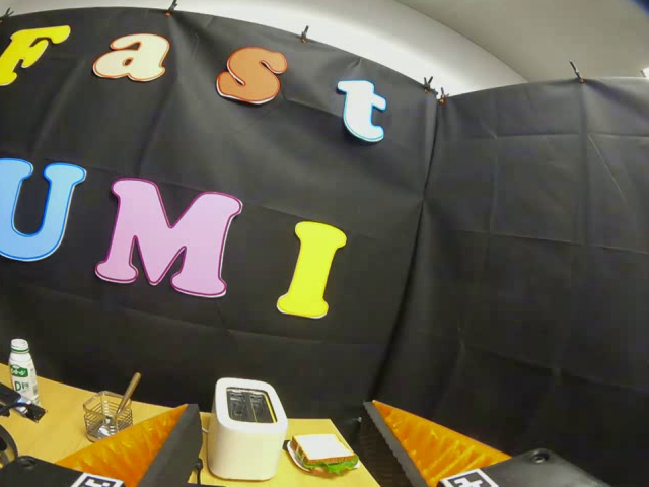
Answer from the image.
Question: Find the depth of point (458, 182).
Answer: 106.1 cm

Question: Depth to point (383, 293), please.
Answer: 106.9 cm

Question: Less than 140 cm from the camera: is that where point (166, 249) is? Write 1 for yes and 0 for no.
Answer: 1

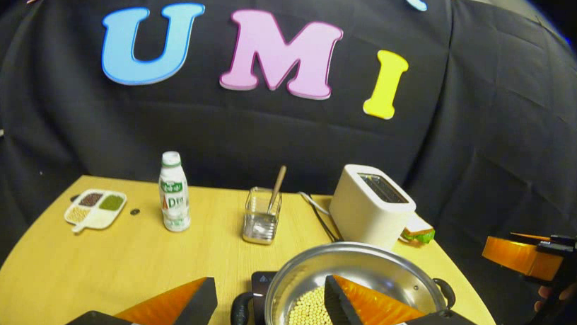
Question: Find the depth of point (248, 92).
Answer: 65.9 cm

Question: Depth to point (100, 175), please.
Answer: 59.7 cm

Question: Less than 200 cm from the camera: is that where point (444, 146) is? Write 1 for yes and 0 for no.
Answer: 1

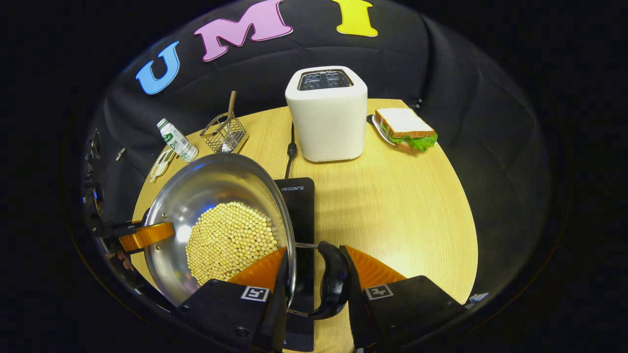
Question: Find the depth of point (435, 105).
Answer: 49.9 cm

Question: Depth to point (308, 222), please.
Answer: 20.4 cm

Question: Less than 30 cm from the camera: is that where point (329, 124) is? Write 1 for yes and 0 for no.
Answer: 1

